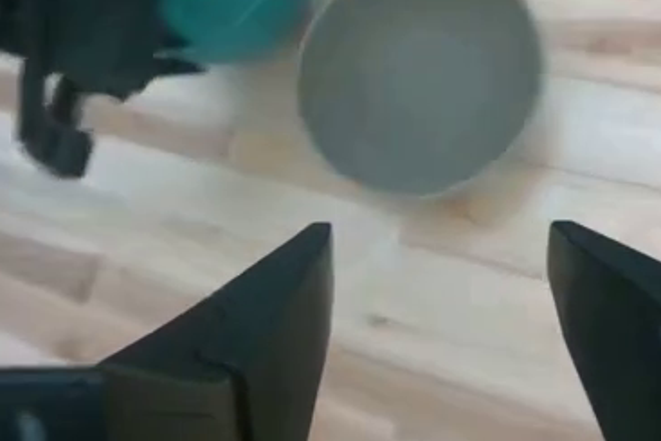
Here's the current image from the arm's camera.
From the camera, how far is the grey bowl located at (420, 76)? Answer in millimetres. Answer in a sentence. -> The camera is separated from the grey bowl located at (420, 76) by 387 millimeters.
